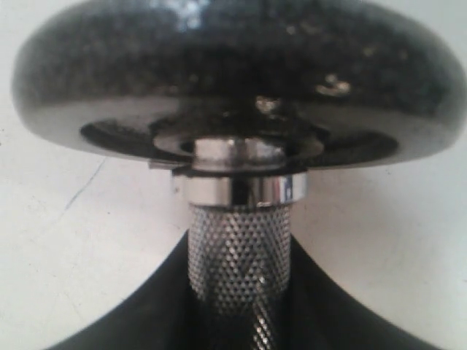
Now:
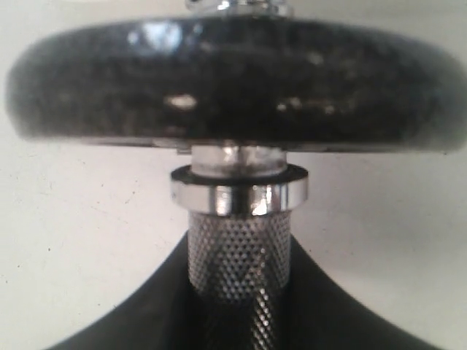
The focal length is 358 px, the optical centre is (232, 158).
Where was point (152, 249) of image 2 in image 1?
[23, 204]
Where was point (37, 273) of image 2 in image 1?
out of view
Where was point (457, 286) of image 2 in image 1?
[343, 237]
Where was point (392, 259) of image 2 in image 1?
hidden
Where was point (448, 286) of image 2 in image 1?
[335, 237]
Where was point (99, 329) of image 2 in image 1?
on the gripper
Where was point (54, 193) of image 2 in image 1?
out of view
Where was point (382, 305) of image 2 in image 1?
hidden
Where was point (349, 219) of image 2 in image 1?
hidden
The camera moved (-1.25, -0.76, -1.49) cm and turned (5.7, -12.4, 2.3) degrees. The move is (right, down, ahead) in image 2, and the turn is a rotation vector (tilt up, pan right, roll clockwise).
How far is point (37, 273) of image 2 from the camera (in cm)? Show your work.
Same point in image 1: out of view, so can't triangulate
Depth by eye ≈ 20.7 cm
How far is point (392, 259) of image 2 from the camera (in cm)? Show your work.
Same point in image 1: hidden, so can't triangulate
Depth by eye ≈ 14.3 cm
